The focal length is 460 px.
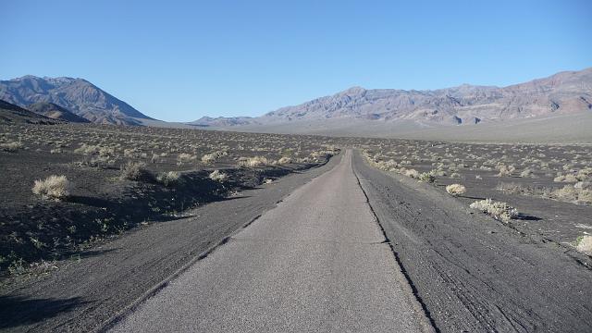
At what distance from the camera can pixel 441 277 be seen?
8367 millimetres

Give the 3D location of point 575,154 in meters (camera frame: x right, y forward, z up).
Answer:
(45.80, 74.50, 2.04)

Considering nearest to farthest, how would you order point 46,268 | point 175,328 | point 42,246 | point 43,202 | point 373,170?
point 175,328 < point 46,268 < point 42,246 < point 43,202 < point 373,170

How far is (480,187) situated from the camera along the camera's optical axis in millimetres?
30000

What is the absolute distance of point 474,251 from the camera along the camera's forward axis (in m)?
10.9

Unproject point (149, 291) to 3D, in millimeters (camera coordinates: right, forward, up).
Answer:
(-2298, 7133, -1964)

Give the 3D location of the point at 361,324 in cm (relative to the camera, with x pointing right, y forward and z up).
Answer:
(86, 600, -208)

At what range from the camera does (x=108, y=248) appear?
10.6 meters

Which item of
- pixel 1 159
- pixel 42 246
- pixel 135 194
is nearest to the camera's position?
pixel 42 246

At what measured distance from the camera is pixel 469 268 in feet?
30.1

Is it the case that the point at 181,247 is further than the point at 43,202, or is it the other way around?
the point at 43,202

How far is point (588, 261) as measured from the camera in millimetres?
10391

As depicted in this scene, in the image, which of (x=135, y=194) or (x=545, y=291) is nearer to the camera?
(x=545, y=291)

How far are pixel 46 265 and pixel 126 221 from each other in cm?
505

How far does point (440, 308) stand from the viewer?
22.0ft

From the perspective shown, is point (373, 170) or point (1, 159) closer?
point (1, 159)

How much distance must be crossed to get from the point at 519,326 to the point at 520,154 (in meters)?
80.3

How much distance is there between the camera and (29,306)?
6.73 m

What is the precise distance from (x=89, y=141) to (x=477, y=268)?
56.1 meters

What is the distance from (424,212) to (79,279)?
505 inches

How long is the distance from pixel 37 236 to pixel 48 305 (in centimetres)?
484

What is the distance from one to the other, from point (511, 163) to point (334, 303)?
5763cm

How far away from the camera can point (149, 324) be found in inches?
235
